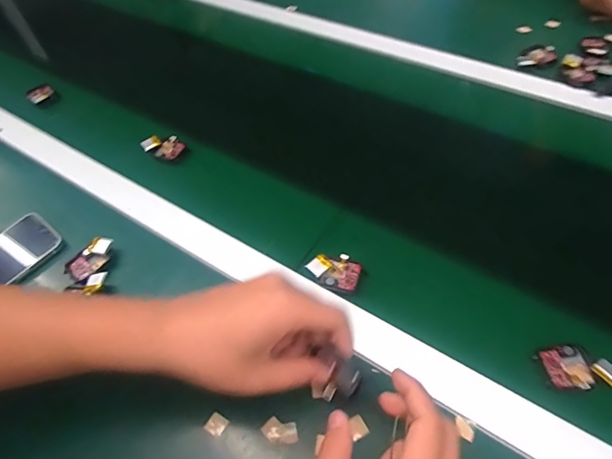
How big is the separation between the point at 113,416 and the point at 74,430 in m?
0.03

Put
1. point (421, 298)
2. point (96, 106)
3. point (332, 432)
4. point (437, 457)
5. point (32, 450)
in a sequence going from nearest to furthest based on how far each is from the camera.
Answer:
point (437, 457)
point (332, 432)
point (32, 450)
point (421, 298)
point (96, 106)

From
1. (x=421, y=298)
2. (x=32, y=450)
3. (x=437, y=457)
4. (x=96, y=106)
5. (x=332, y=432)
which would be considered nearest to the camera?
(x=437, y=457)

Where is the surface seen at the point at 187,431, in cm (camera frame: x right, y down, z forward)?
(-9.9, 16.9, 34.6)

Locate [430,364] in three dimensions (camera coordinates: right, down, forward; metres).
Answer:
(0.110, 0.120, 0.368)

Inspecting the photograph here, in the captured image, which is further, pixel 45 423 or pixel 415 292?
pixel 415 292

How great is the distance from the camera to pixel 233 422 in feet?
1.15

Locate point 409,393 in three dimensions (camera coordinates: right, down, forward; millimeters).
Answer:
(66, 104, 263)

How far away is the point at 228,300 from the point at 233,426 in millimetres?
135

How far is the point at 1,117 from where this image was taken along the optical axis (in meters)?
0.64

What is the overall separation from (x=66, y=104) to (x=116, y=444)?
0.56 metres

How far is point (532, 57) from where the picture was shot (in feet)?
2.01

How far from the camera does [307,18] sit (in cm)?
74.6

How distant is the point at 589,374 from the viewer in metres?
0.35

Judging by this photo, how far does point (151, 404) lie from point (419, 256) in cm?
28.8

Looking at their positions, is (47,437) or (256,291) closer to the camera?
(256,291)

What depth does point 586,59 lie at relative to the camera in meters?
0.59

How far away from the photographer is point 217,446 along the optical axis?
34.0 cm

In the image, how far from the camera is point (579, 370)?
0.35m

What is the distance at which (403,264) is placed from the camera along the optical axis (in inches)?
16.88

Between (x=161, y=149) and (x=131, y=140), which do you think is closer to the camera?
(x=161, y=149)

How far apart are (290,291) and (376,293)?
17.2cm

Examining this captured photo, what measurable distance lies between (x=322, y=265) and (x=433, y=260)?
116mm
